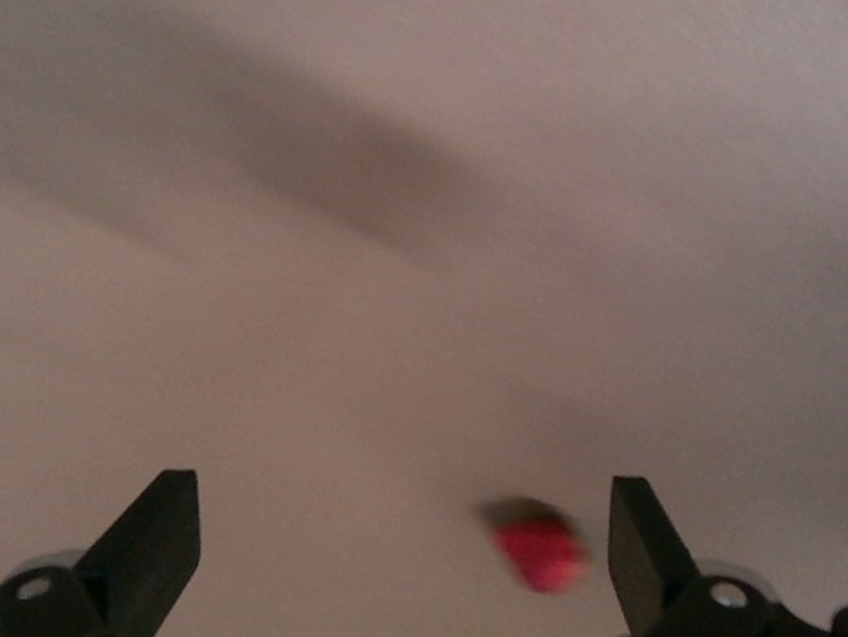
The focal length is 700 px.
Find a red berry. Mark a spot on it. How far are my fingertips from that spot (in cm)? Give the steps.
Where the fingertips would meet: pixel (405, 515), depth: about 16.4 cm
Red berry: pixel (536, 553), depth: about 30.1 cm
Forward = object depth - fingertip depth = 30.1 - 16.4 = 13.7 cm
Right of the fingertips: about 4.8 cm
Down from the fingertips: about 6.8 cm
Total distance = sqrt(forward^2 + right^2 + down^2) = sqrt(13.7^2 + 4.8^2 + 6.8^2) = 16.0 cm
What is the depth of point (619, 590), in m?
0.141
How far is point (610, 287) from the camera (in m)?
0.261
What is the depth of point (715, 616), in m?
0.100
